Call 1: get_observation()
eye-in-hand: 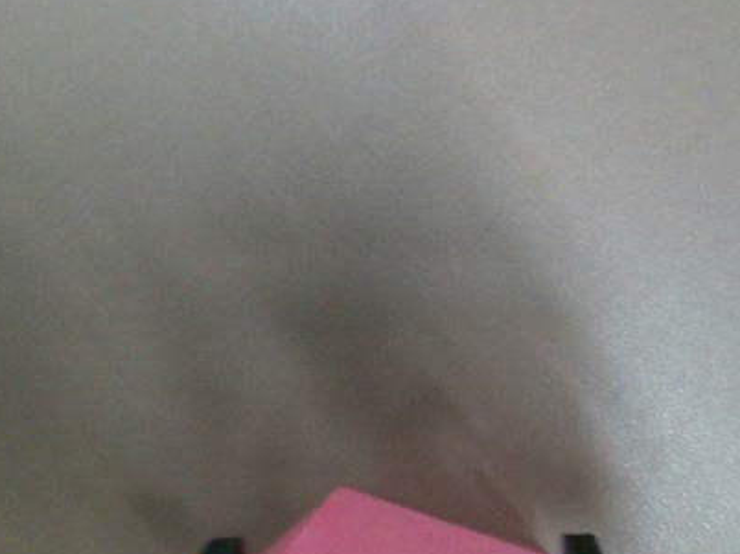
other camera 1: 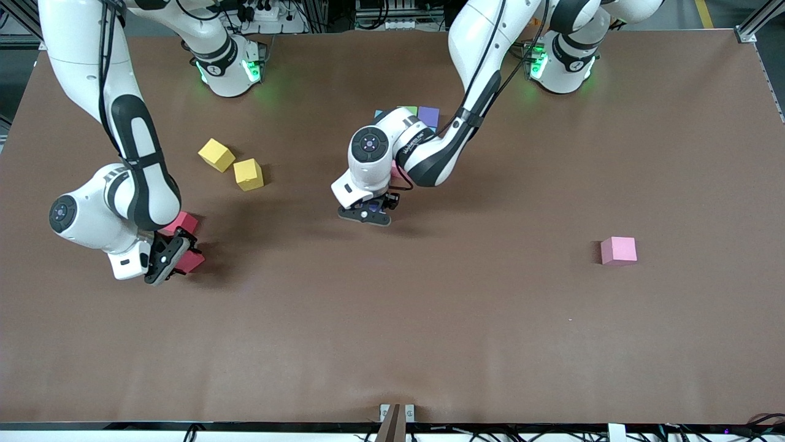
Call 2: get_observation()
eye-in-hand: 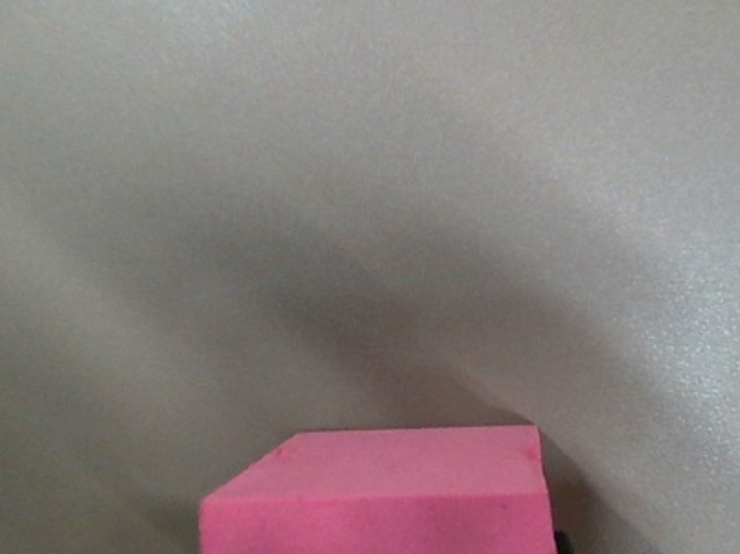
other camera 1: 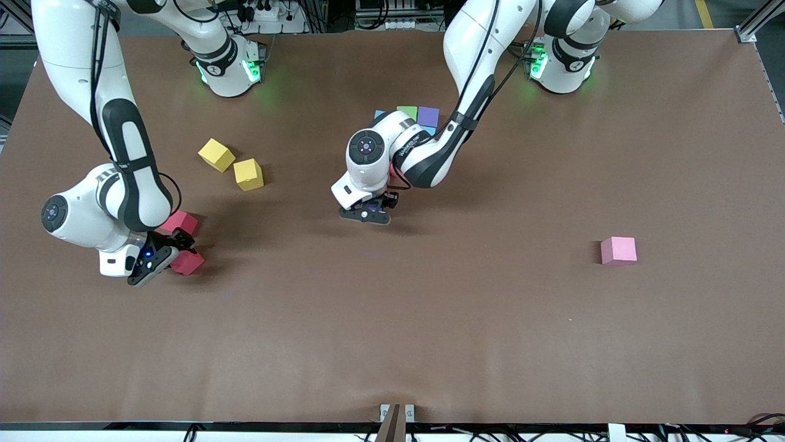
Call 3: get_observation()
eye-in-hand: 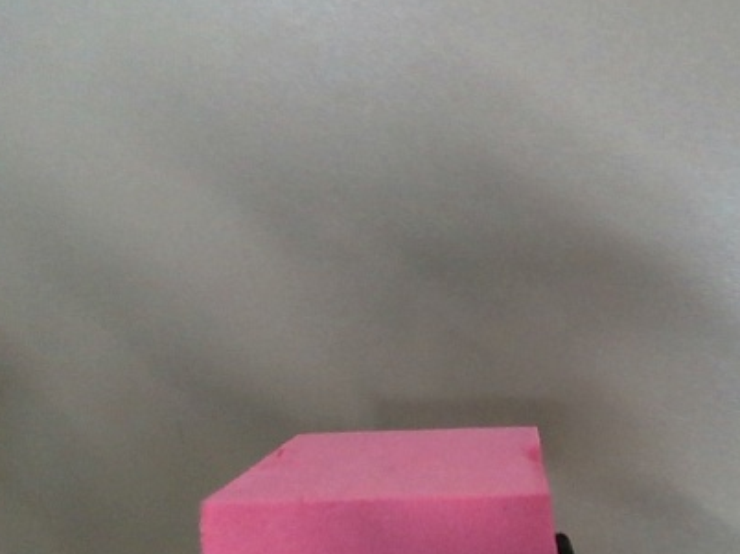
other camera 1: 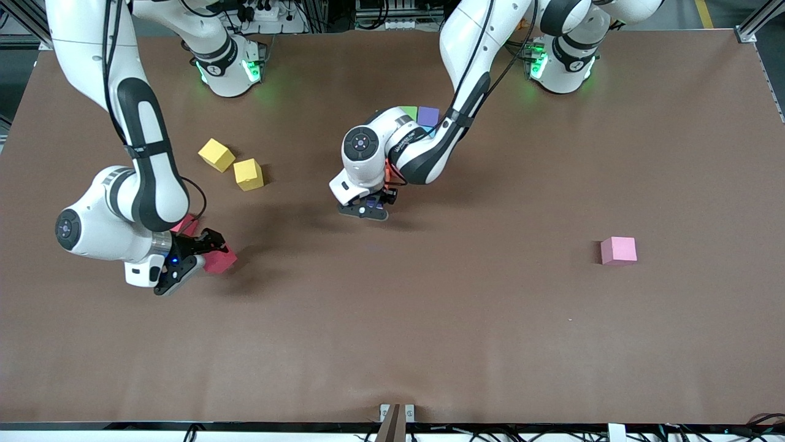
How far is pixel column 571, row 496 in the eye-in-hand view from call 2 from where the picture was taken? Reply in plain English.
16.2 centimeters from the camera.
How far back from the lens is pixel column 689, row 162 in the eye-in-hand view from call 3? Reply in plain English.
Its depth is about 20.2 centimeters.
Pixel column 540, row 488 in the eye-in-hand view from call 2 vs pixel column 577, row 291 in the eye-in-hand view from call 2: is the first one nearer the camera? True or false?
true
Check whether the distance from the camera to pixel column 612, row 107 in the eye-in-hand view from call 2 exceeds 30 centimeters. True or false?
false
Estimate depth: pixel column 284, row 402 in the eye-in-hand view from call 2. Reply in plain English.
Depth: 18.1 centimeters.
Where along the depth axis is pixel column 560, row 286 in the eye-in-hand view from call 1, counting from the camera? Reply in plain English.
Looks like 17.9 centimeters.
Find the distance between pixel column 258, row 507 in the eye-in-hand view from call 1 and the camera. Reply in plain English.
It's 19.0 centimeters away.
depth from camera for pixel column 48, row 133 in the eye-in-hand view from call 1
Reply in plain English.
The depth is 21.0 centimeters.
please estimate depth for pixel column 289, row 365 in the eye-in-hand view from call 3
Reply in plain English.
25.7 centimeters or so.
